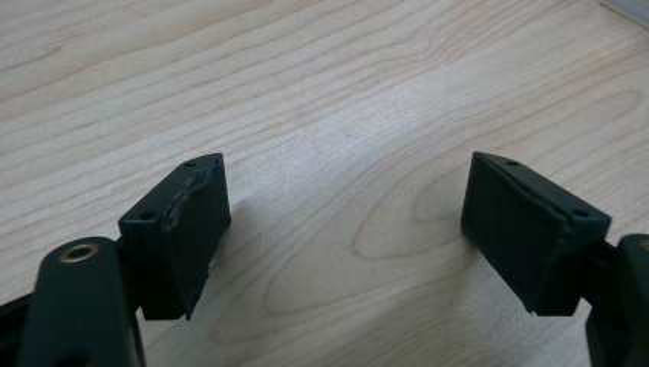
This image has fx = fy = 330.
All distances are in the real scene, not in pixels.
Measure how far the point at x=334, y=129 and the point at x=8, y=188 are from each other. 0.108 metres
Measure how far the point at x=613, y=60 and the point at x=556, y=109 are from each other. 0.038 metres
Measure how far the point at x=580, y=55 and the point at x=121, y=344 are from each other. 0.174 metres
Say which is nearer to the lens: the point at x=121, y=344 or the point at x=334, y=129. The point at x=121, y=344
Range to the point at x=613, y=60? 0.131 metres
How far does the camera sit from the point at x=152, y=182? 0.108 metres
